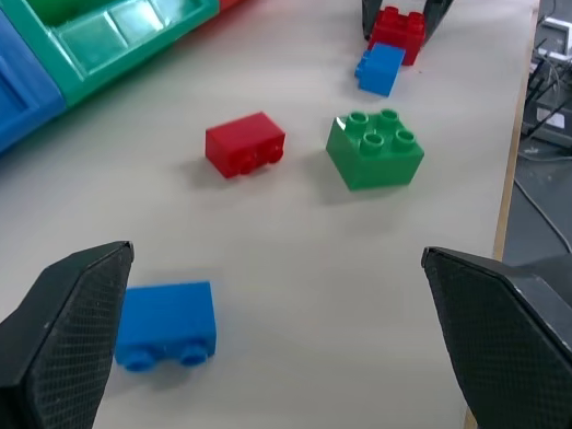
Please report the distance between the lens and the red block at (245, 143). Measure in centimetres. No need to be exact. 19
